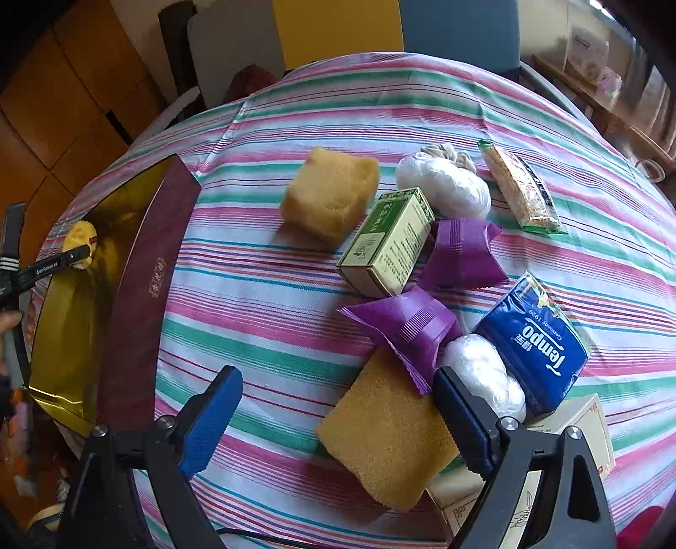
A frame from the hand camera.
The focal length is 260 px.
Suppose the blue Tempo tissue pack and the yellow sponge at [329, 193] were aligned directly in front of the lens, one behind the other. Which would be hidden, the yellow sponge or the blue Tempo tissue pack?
The yellow sponge

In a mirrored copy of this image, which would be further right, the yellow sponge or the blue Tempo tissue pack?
The yellow sponge

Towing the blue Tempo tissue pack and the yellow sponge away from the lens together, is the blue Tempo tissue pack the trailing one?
Yes

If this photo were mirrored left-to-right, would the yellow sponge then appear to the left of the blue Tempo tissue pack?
No

